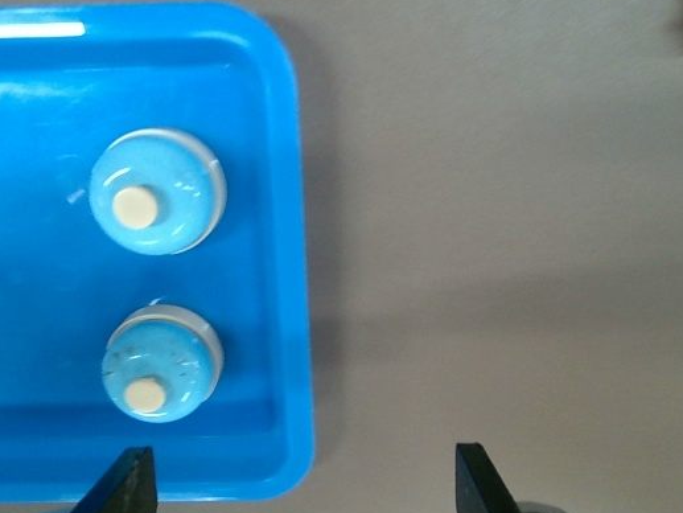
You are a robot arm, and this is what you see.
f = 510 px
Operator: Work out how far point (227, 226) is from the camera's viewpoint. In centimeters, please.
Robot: ~27.3 cm
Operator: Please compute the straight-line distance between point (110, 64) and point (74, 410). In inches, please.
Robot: ~8.1 in
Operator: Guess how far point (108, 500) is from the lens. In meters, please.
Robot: ~0.118 m
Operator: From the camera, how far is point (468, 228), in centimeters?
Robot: ~27.6 cm
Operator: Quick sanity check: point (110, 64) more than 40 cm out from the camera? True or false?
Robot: false
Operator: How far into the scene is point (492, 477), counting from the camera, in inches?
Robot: ~4.9 in
